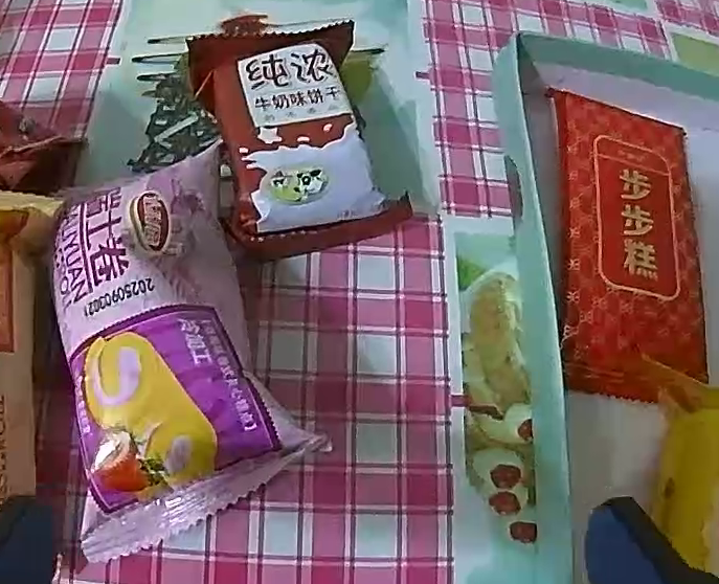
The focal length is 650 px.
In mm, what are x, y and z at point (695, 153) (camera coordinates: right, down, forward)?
(141, -59, 239)

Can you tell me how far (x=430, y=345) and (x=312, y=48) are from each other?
0.343ft

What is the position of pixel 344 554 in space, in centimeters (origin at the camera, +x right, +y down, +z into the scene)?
(-0.3, 7.2, 16.6)

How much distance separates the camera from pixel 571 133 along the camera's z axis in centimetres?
21.9

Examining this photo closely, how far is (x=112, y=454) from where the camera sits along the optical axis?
0.14 m

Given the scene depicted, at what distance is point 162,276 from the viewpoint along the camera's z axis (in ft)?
0.50

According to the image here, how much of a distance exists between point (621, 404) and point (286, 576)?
0.12 m

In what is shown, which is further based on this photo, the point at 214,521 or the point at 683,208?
the point at 683,208

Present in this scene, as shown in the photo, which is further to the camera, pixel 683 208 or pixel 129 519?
pixel 683 208

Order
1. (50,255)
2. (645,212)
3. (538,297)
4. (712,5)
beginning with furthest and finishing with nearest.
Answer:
(712,5) → (645,212) → (538,297) → (50,255)

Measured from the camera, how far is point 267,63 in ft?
0.65

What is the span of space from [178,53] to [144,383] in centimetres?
14.4

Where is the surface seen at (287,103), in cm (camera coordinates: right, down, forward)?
(-2.2, -5.9, 19.3)

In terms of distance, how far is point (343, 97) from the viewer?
197 mm

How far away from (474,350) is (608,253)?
56 mm

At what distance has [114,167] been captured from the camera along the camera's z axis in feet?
0.67

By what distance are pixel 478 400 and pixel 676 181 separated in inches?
4.49

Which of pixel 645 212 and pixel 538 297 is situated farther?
pixel 645 212

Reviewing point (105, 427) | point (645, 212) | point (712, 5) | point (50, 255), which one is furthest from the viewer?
point (712, 5)

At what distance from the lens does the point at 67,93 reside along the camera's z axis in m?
0.21

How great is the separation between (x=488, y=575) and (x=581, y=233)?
0.11 metres

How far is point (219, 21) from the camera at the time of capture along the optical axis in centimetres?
23.6

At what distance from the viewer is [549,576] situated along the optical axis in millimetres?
156
